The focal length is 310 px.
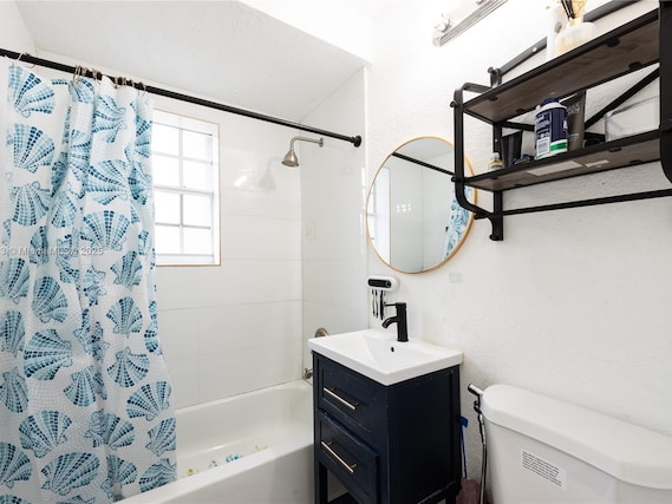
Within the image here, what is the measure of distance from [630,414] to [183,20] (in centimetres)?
217

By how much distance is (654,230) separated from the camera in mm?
786

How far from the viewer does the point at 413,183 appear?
1455 millimetres

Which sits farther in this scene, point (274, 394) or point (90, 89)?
point (274, 394)

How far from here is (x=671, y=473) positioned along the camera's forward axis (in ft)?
2.06

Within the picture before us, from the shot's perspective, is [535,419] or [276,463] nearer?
[535,419]

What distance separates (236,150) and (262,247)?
2.31ft

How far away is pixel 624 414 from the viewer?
2.73 ft

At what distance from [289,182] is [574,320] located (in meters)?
1.94

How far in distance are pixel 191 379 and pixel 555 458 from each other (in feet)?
6.21

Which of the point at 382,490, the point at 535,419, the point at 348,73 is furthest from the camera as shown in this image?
the point at 348,73

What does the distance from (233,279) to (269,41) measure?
1.42 m

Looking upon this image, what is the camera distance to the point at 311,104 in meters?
2.18

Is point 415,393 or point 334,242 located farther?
point 334,242

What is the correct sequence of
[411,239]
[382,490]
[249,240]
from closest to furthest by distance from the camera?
1. [382,490]
2. [411,239]
3. [249,240]

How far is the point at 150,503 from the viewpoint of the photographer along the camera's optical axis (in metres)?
1.11

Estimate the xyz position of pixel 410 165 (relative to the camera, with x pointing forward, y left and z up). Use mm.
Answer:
(1464, -349, 405)

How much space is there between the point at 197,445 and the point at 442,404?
5.23 feet

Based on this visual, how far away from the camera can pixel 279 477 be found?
4.49 ft

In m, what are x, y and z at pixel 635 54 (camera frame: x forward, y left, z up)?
(0.75, -0.71, 0.47)

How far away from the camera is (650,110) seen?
0.77 m

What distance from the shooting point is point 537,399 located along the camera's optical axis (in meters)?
0.93

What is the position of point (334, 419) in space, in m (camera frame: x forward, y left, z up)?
(1.25, 0.01, -0.68)
